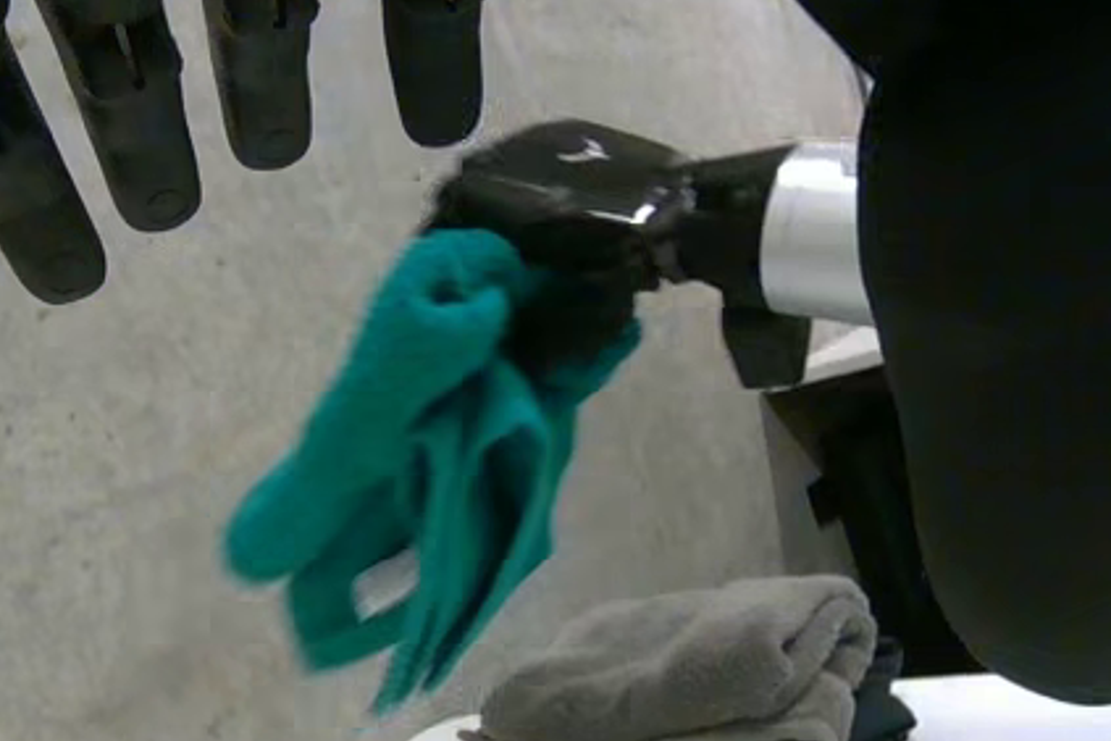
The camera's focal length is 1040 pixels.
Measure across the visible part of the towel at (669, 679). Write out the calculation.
Actual size ~ 20.8 cm
Edges: (508, 679), (860, 679)
Size in the image = 860 - 508 = 352 px
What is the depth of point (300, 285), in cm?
95.8
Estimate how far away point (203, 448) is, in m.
0.844
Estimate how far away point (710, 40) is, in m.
1.789
